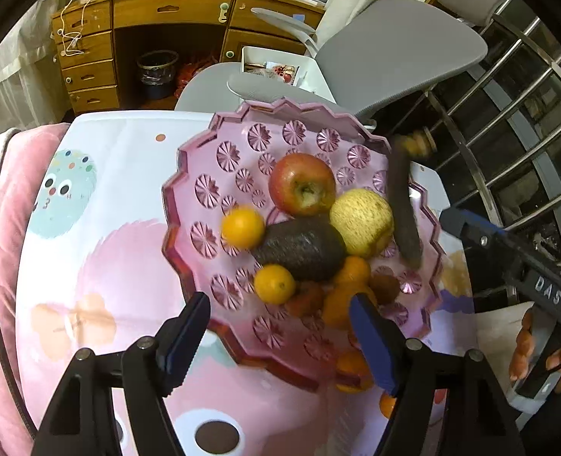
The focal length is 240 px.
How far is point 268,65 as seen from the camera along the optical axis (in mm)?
643

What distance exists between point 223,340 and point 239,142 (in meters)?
0.17

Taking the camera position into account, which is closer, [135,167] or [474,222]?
[474,222]

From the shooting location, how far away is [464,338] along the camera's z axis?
0.894 feet

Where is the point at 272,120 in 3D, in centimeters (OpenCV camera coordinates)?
(-0.8, -11.4, 23.0)

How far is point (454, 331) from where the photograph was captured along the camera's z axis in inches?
10.69

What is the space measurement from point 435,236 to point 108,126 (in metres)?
0.43

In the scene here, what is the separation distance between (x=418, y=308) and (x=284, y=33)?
39.63 inches

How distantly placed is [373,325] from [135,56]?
4.776 ft

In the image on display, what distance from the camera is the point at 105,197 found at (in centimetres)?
19.8

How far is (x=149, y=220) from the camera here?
206 millimetres

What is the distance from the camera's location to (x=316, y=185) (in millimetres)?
209

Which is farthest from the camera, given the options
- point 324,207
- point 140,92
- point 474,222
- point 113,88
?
point 140,92

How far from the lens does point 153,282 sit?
0.19 meters

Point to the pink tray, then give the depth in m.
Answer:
[187,221], 0.160 m

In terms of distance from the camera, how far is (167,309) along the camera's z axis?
0.595ft

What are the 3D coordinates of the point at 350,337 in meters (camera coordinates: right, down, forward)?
(0.060, 0.093, 0.179)

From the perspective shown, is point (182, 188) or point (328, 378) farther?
point (182, 188)
